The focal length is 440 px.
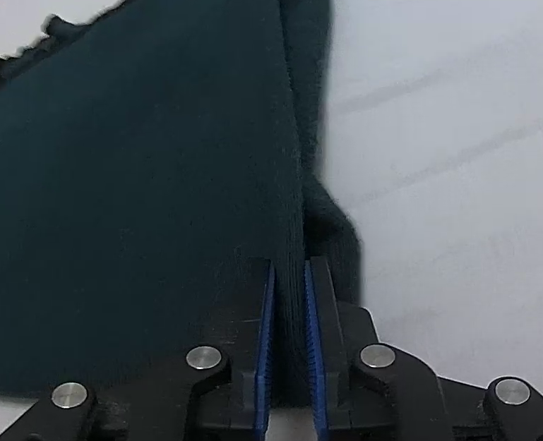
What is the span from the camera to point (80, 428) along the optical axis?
6.5cm

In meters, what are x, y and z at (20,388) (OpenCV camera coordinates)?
(-0.112, 0.079, 0.165)

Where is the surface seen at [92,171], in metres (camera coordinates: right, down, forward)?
(-0.084, -0.022, 0.195)

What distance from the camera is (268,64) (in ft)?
0.59

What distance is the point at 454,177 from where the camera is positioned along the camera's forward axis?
0.444ft

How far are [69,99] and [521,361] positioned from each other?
0.821 ft

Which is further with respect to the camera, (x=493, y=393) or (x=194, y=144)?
(x=194, y=144)

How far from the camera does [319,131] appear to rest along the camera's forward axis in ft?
0.54

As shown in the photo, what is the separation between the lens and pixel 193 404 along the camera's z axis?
0.240ft

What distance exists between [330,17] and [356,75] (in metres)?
0.04

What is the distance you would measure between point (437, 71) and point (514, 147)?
46mm

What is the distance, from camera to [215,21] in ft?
0.68

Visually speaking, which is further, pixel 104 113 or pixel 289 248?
pixel 104 113

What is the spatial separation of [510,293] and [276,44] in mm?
140

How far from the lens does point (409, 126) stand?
0.494 feet

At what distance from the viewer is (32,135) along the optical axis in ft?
0.76

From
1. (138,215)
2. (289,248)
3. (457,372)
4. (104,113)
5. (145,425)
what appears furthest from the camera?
(104,113)

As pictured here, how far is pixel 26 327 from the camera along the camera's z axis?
175mm

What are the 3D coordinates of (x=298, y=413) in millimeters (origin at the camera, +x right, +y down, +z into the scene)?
(7, 58, 122)

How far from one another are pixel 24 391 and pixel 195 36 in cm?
19.1

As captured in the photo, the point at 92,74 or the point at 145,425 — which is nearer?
the point at 145,425

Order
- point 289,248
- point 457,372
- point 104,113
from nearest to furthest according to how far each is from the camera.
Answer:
1. point 457,372
2. point 289,248
3. point 104,113

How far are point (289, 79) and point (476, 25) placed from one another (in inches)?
3.30
